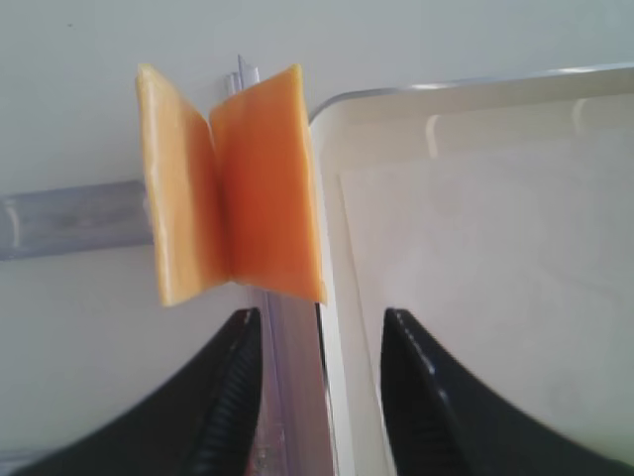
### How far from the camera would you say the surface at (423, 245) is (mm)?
261 mm

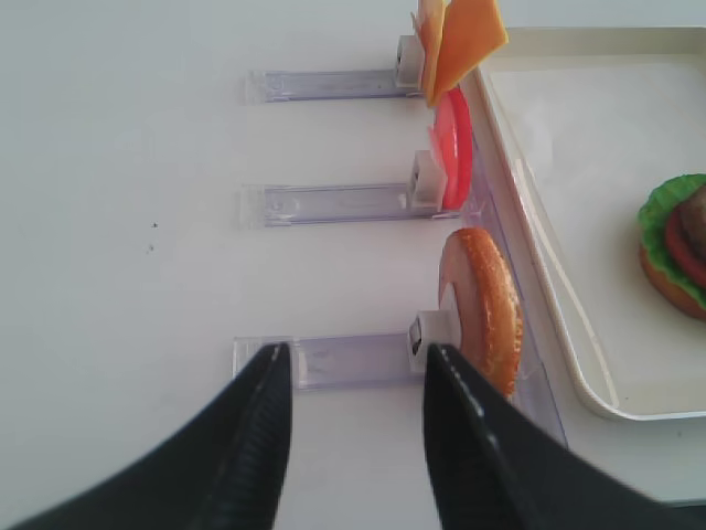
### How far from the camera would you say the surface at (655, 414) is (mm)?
320 mm

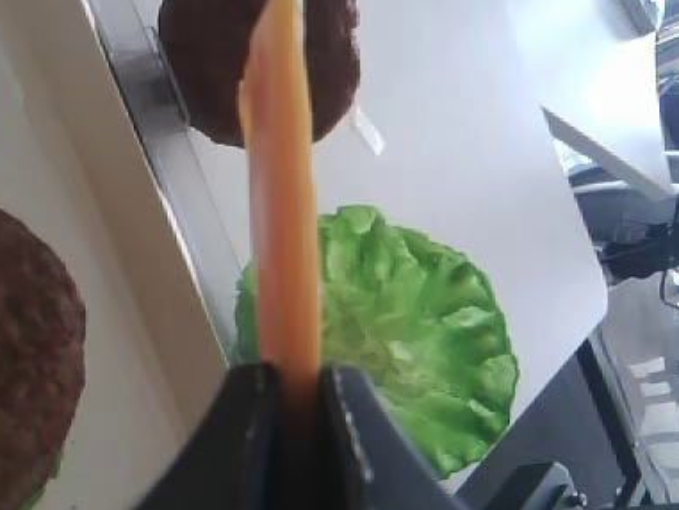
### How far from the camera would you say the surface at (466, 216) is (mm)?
542 mm

